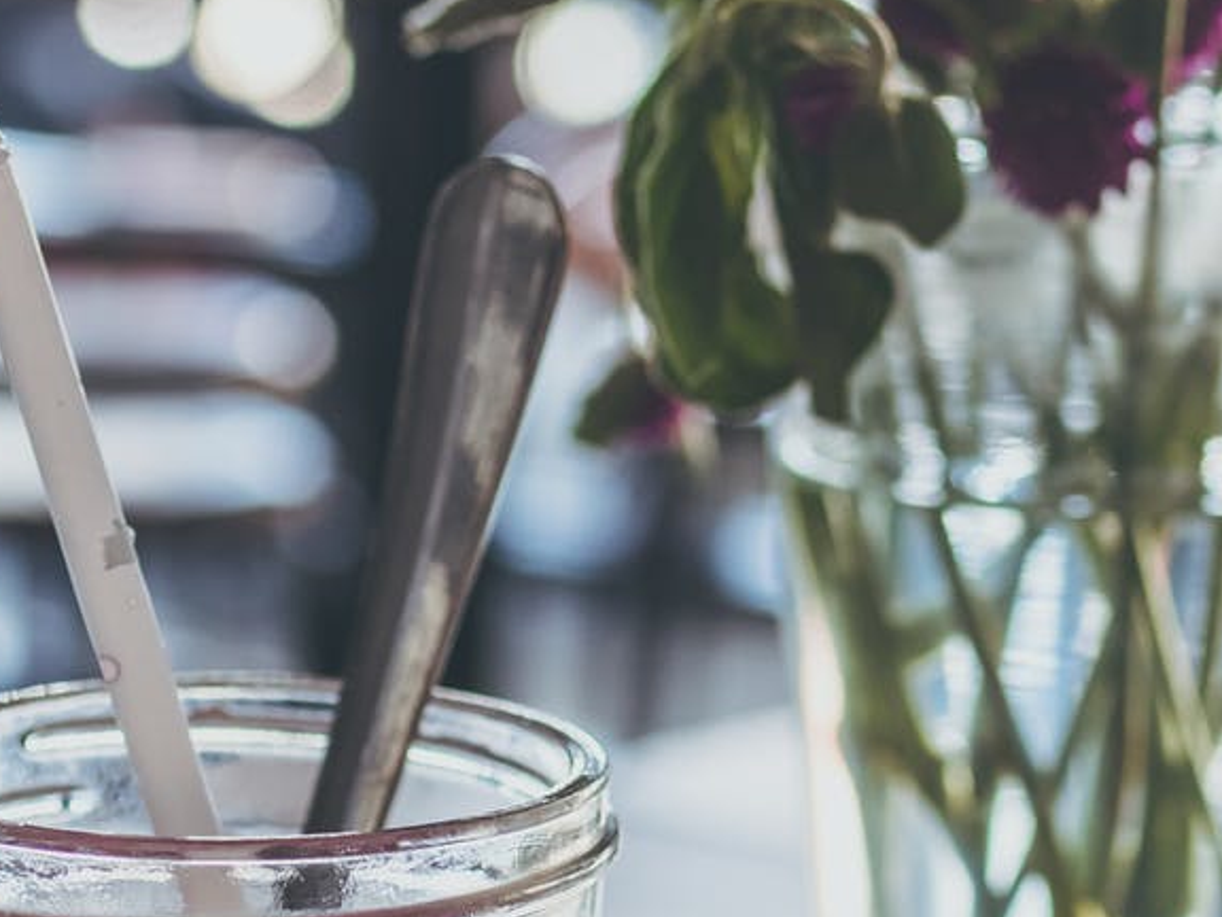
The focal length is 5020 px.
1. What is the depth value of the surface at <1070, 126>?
53.4 cm
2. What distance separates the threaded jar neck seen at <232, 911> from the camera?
46.2 cm
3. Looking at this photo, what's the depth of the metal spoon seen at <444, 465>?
51.1 cm
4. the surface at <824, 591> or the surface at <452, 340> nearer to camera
the surface at <452, 340>
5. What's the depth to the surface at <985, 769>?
58.7 cm
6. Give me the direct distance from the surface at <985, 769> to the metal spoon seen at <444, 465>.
10.4 cm
